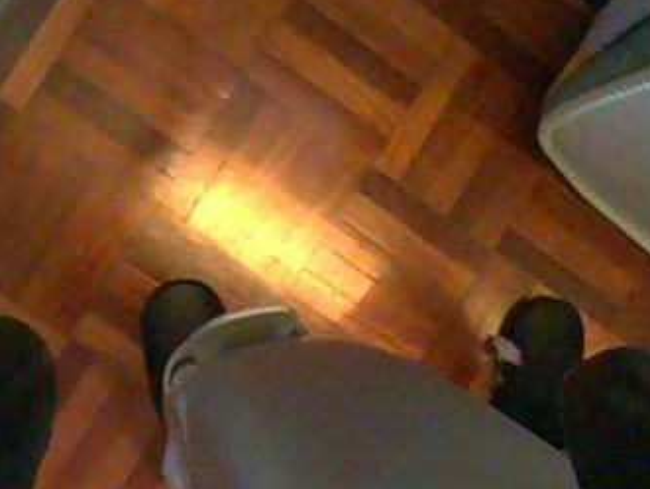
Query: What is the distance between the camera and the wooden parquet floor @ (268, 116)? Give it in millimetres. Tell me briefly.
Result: 614 mm from the camera.
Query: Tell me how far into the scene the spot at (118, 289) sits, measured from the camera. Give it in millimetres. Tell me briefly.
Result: About 589 mm.
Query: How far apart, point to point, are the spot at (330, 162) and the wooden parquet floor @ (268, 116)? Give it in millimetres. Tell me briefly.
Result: About 58 mm, straight-line.
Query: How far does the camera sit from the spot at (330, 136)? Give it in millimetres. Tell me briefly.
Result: I'd say 623 mm.
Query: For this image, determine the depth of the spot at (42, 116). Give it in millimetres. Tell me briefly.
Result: I'd say 575 mm.
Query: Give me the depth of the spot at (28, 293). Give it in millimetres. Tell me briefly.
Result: Approximately 573 mm.
